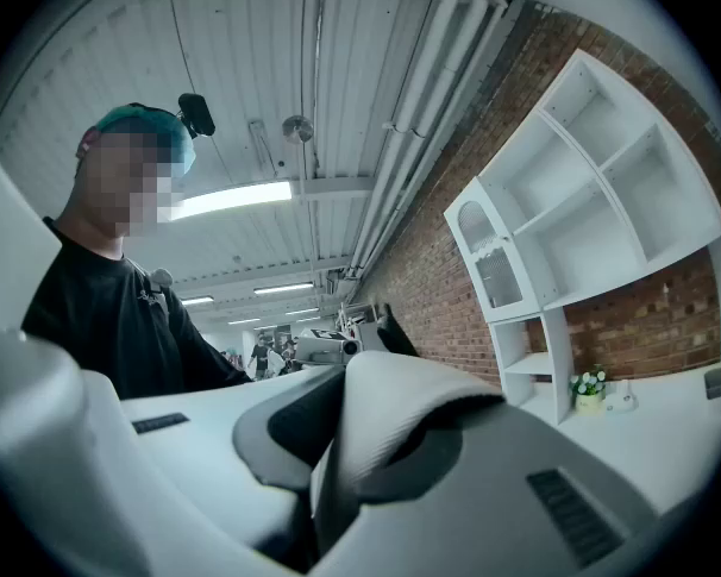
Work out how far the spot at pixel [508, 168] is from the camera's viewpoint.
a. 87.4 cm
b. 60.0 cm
b
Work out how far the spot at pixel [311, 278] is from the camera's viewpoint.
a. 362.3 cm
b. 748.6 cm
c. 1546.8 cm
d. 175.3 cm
a
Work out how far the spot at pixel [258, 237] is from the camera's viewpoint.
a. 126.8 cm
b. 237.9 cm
b
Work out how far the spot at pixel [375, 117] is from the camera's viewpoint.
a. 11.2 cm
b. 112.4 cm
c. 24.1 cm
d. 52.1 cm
b
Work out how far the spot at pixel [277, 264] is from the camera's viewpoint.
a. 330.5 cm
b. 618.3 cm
a
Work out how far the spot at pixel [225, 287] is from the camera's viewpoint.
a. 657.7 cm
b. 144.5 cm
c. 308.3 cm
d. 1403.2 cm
c
